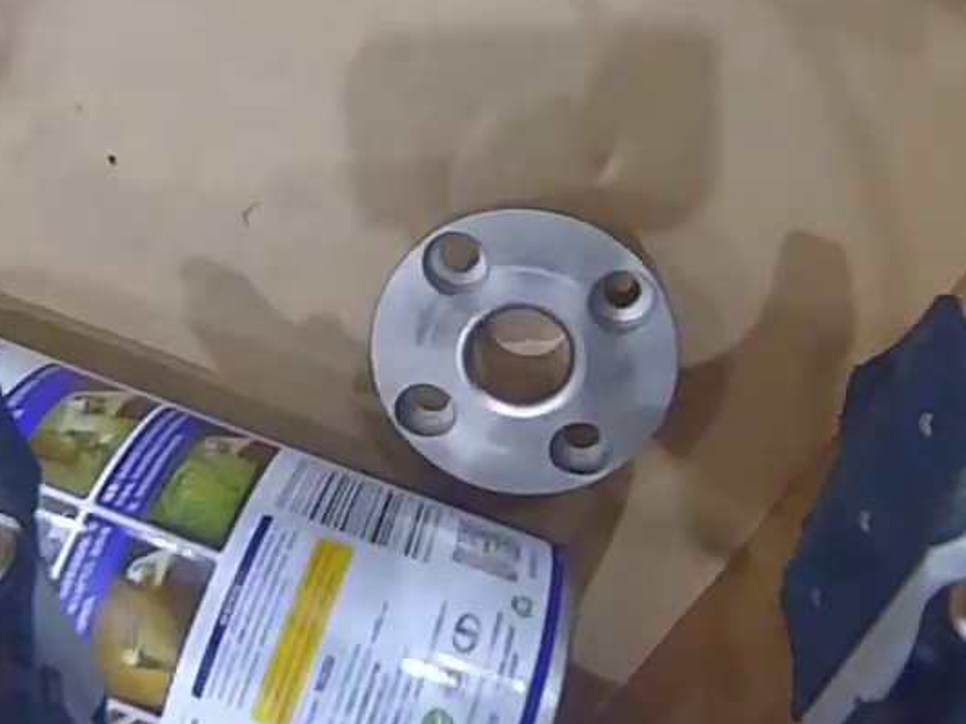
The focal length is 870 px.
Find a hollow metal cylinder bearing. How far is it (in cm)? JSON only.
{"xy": [519, 333], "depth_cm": 16.0}
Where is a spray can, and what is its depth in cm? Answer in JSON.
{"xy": [326, 646], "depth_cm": 14.1}
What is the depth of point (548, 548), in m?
0.165
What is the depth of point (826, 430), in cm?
17.5
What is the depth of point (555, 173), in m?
0.170
